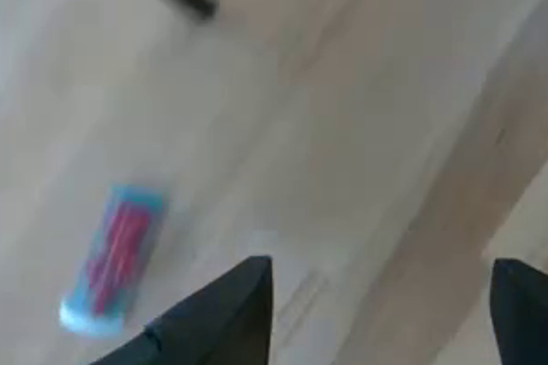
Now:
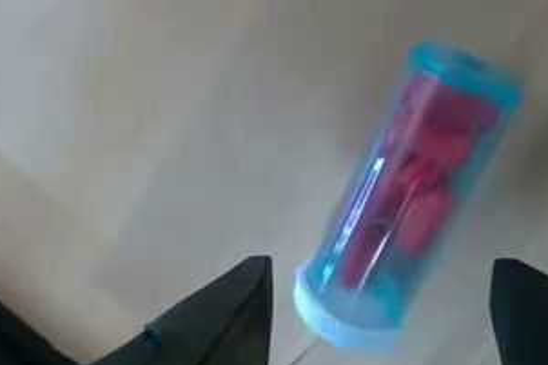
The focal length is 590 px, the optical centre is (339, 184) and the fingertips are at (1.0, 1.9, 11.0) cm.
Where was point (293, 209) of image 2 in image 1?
[63, 282]
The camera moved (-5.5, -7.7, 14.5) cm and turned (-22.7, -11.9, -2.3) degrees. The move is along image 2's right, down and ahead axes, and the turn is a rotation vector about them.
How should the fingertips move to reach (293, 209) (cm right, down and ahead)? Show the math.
Same point in image 1: (63, 282)
Lens distortion: small
With the camera's turn undone = (63, 282) rotated by (22.7, 11.9, 2.3) degrees = (200, 37)
Parallax in y = 37 - 209 = -172 px
Pixels from centre = 37 - 184 = -147 px
Depth = (focal length * move down - pixels from centre * move ahead) / parallax = (590 * (-7.7) - (-147) * 14.5) / (-172) = (-4543 - (-2131.5)) / (-172) = -2411.5 / (-172) = 14.0 cm
Right of the camera = (x - centre x) * depth / focal length = (293 - 339) * 14.0 / 590 = -1.1 cm
Down from the camera = (y - centre y) * depth / focal length = (209 - 184) * 14.0 / 590 = 0.6 cm
From the fingertips = (right, down, depth) - fingertips = (-1.1, 0.6, 14.0) - (1.0, 1.9, 11.0) = (-2.1, -1.3, 3.0) cm
Would closing now pinch that exact spot? no
